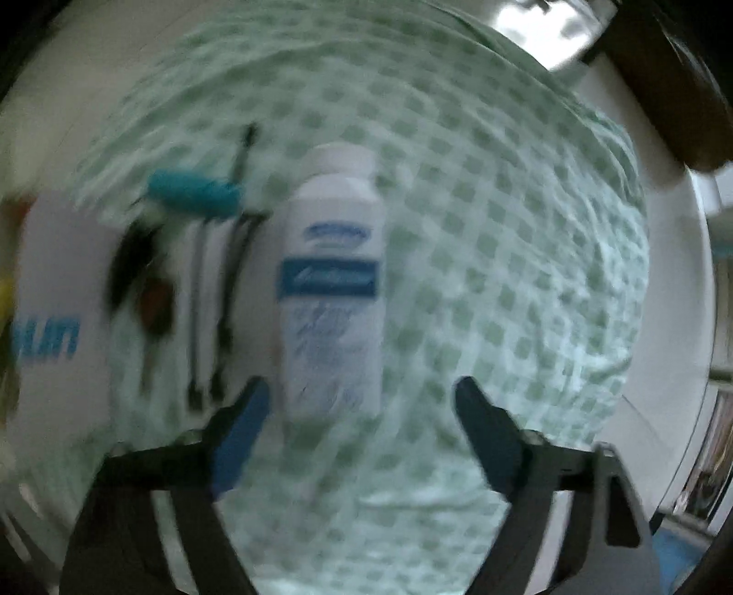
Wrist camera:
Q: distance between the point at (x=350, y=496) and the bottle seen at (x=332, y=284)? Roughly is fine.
Roughly 14 centimeters in a straight line.

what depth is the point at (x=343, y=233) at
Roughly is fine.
The camera is 11 centimeters from the point at (x=343, y=233).

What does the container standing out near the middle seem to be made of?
White plastic

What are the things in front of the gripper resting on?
A green and white checked cloth

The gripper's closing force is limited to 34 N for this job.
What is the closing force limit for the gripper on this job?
The closing force is limited to 34 N.

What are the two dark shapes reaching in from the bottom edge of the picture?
They are the fingers of the gripper.

